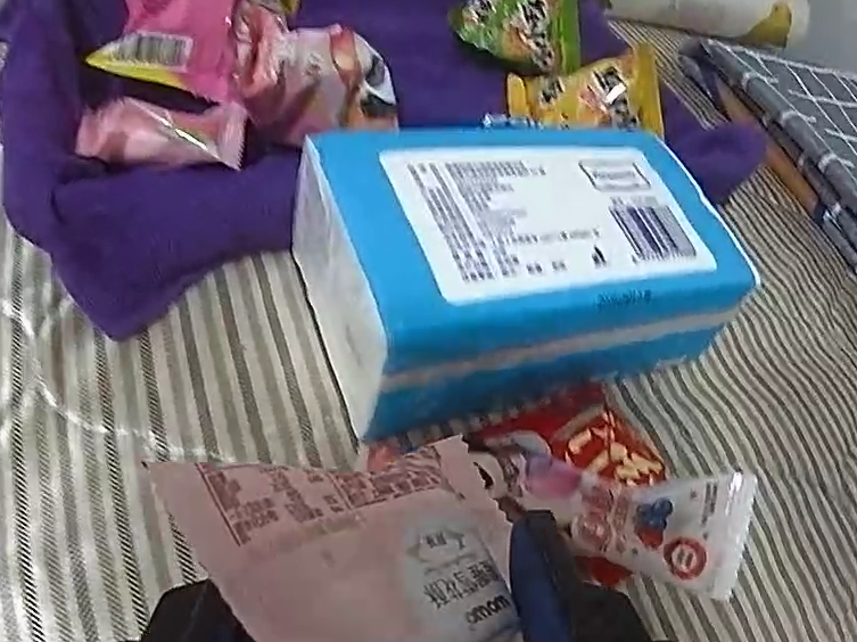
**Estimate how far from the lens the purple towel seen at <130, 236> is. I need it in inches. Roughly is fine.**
about 9in

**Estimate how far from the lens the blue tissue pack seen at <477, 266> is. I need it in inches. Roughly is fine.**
about 8in

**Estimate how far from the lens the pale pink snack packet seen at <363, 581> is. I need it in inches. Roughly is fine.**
about 4in

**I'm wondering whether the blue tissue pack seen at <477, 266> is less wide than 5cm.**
no

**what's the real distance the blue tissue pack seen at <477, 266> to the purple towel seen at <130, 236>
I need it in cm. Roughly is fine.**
about 12cm

